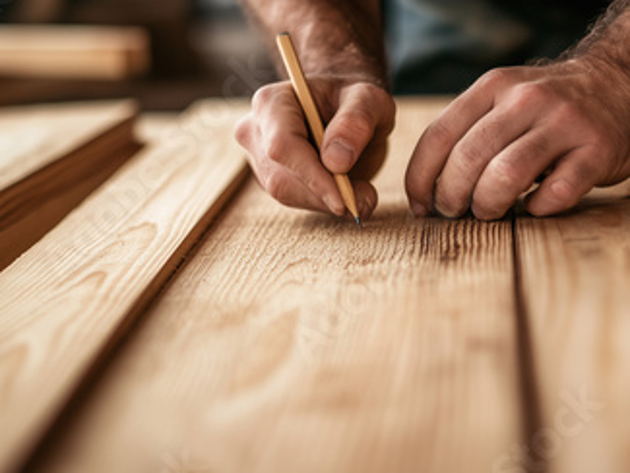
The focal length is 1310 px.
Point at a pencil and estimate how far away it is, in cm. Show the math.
Position in the image: (313, 117)
Endpoints: (280, 35), (359, 225)
Size in pixels = sqrt((359 - 280)^2 + (225 - 35)^2) = 206 px
Real size ≈ 13.0 cm
Distance from the camera = focal length * real size / size in pixels = 1310 * 13.0 / 206 = 82.7 cm
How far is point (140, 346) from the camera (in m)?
0.679
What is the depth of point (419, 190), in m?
0.836
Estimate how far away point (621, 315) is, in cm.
66.7
